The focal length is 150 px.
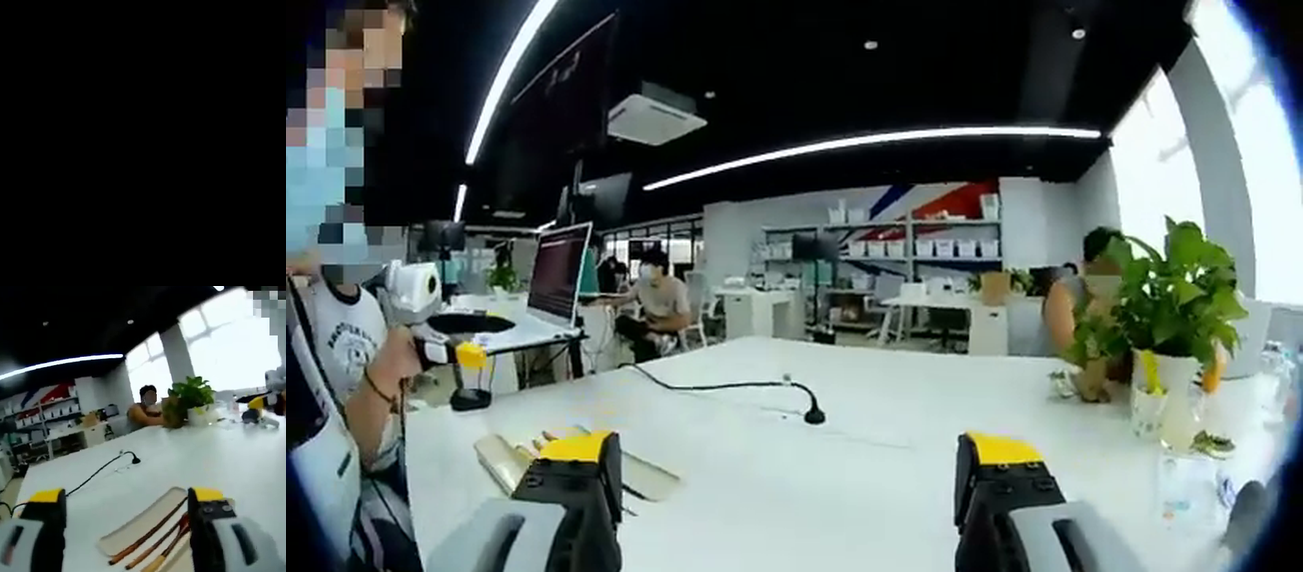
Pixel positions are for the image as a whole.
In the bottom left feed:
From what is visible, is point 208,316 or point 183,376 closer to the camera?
point 208,316

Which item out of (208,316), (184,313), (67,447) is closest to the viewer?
(208,316)

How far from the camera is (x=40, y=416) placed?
369.5 centimetres

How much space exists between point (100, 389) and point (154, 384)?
2.428m

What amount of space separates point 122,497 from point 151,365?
3.467 meters

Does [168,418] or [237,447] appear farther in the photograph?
[168,418]

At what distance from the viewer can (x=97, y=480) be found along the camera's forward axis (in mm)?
492

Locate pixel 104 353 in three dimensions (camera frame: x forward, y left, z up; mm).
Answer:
(3589, 1041, 2166)

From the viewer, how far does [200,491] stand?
0.091 metres

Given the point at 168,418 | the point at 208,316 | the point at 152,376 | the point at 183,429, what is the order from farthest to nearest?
the point at 152,376
the point at 208,316
the point at 168,418
the point at 183,429

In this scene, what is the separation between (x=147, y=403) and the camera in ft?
5.388

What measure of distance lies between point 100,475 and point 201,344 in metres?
2.731

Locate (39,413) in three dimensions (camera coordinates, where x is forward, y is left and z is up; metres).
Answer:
(3.705, 3.268, 0.486)

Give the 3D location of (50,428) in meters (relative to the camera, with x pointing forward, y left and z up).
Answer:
(3.882, 2.906, 0.000)

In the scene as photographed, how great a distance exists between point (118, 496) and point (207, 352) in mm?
2705

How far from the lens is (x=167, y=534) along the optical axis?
0.212 metres

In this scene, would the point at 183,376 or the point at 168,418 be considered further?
the point at 183,376

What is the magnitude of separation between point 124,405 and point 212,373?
310.4 centimetres

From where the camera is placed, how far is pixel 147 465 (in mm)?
547

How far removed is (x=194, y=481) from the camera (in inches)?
14.39

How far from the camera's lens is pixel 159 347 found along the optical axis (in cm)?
297.2

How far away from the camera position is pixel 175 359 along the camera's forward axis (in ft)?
8.962

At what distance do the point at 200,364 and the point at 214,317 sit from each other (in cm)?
101.2
